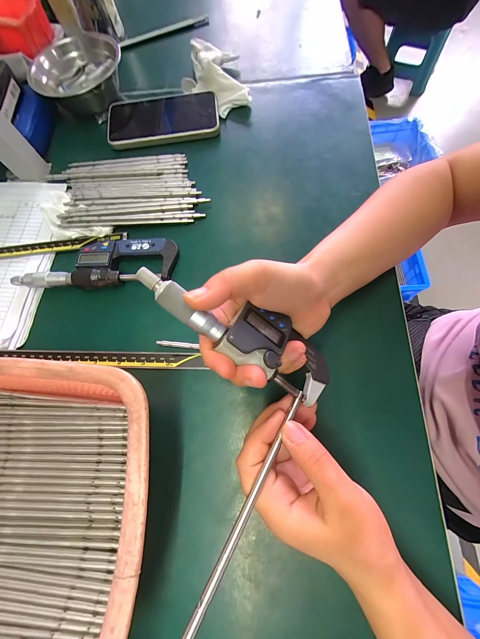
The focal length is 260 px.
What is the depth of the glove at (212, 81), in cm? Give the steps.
Edges: (191, 39), (249, 105)
Real size ≈ 12.8 cm
Size in the image = √((249 − 191)² + (105 − 39)²) = 88 px
Depth = focal length × real size / size in the image = 260 × 12.8 / 88 = 37.8 cm
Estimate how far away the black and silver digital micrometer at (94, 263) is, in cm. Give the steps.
Edges: (10, 278), (177, 259)
Real size ≈ 19.1 cm
Size in the image = √((177 − 10)² + (278 − 259)²) = 168 px
Depth = focal length × real size / size in the image = 260 × 19.1 / 168 = 29.6 cm
